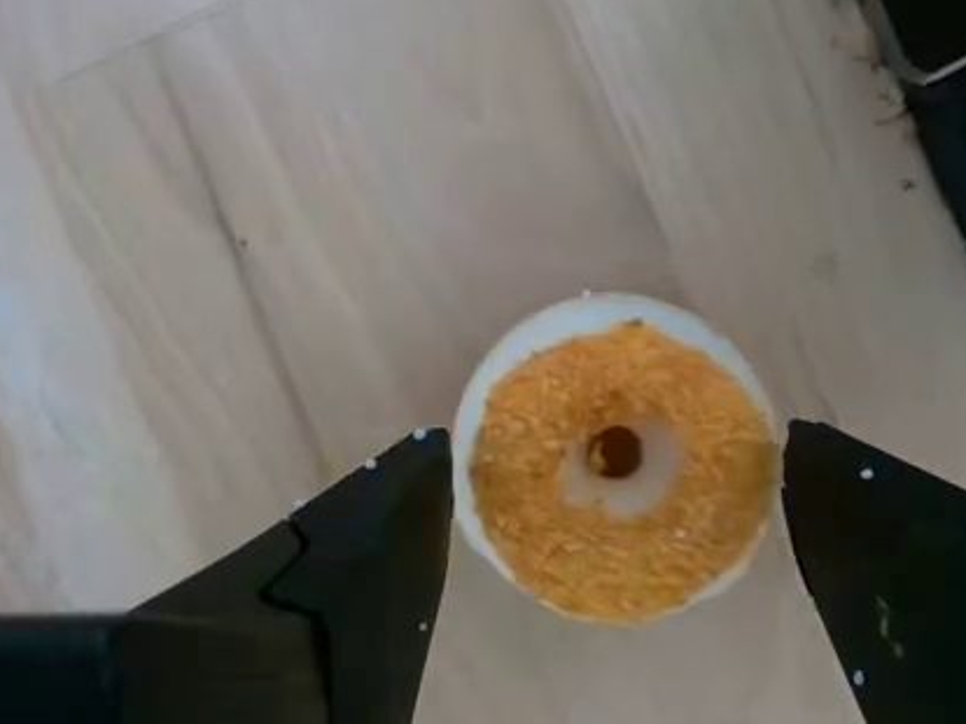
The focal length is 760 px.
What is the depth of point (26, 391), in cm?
12.4
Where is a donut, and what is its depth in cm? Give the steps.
Location: (614, 444)
Endpoints: (475, 378), (759, 539)
Size in pixels = sqrt((759 - 475)^2 + (539 - 378)^2) = 326 px
True size ≈ 4.3 cm
Distance = focal length * true size / size in pixels = 760 * 4.3 / 326 = 10.0 cm
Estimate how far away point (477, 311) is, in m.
0.120
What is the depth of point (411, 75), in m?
0.119
